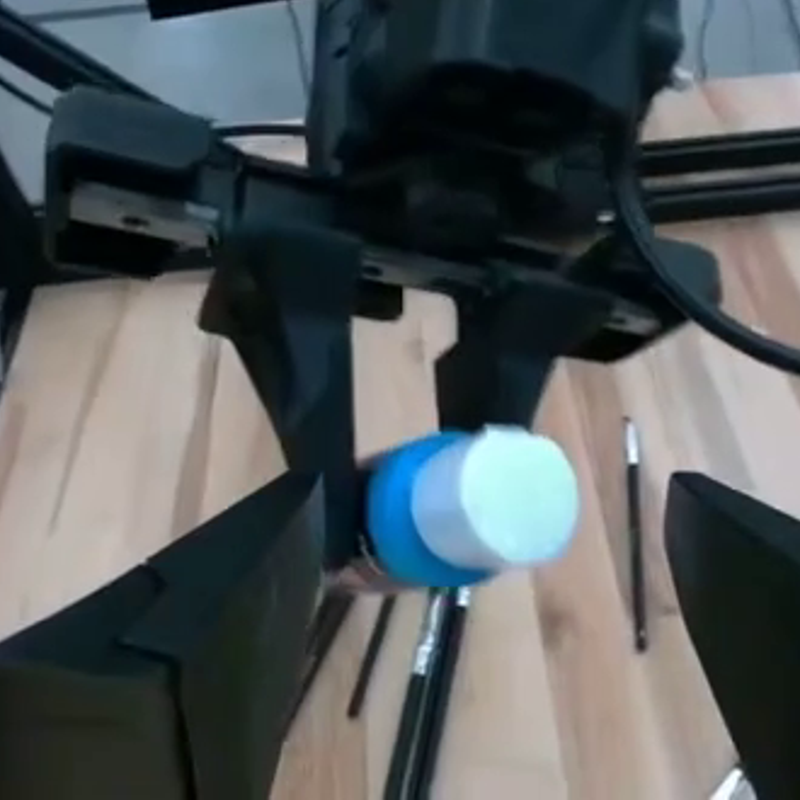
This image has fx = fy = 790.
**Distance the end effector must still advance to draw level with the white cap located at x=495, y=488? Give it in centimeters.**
3.5 cm.

